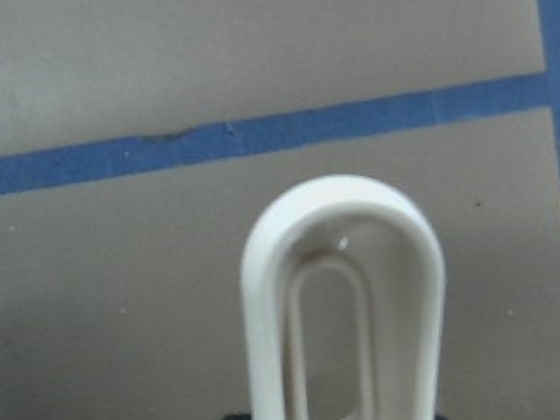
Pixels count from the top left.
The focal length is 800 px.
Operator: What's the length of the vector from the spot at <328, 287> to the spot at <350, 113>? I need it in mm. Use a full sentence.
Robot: A straight line from the spot at <328, 287> to the spot at <350, 113> would be 48 millimeters long.
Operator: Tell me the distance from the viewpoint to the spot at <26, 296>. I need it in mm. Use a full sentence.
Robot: By my estimate, the spot at <26, 296> is 214 millimeters from the camera.
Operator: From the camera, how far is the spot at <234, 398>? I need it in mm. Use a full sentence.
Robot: In camera coordinates, the spot at <234, 398> has a depth of 219 millimeters.
